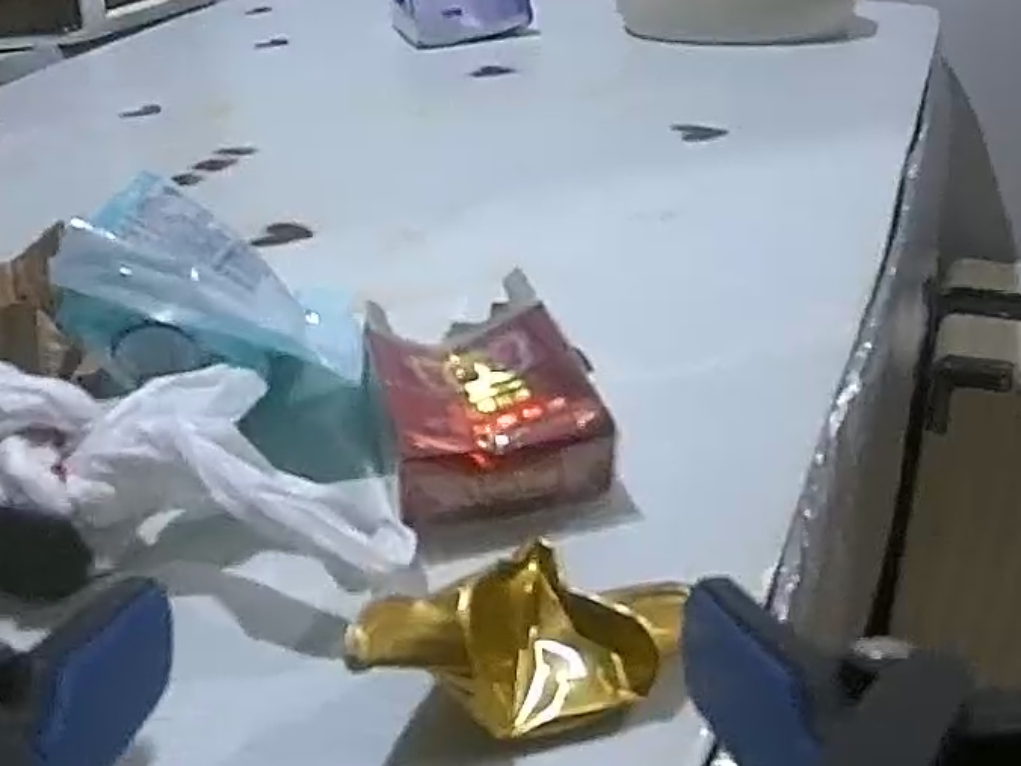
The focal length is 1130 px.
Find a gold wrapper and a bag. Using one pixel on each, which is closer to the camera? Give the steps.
Gold wrapper: at (532, 654), depth ≈ 21.9 cm
Bag: at (139, 450), depth ≈ 26.5 cm
Comparison: 21.9 < 26.5
Closer: gold wrapper
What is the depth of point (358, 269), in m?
0.45
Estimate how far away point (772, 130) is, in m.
0.57
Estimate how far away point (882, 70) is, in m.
0.67
